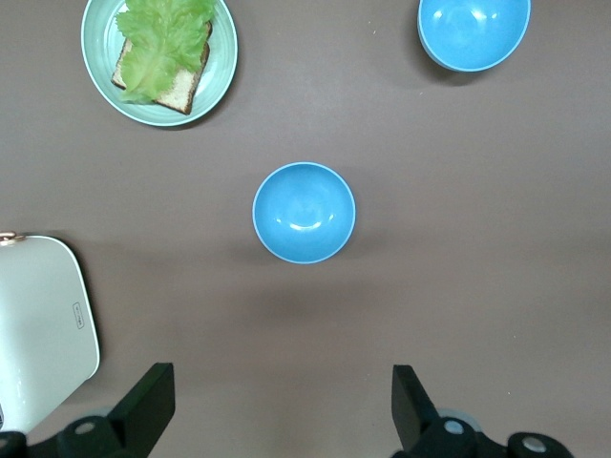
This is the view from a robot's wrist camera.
> L/R offset to the blue bowl located at column 304, row 209 from the tips in centimeters? Tell me briefly.
Close to 0.3 cm to the right.
> Vertically, in the tool's frame, how far is it from the tool tip's line to the blue bowl located at column 304, row 209 in centimeters? Tell me briefly.
Target offset 6.4 cm up.
> What is the forward (approach-axis) distance from the jaw tips to the blue bowl located at column 304, row 209 in centimeters? Tell me briefly.
36.4 cm in the pointing direction.
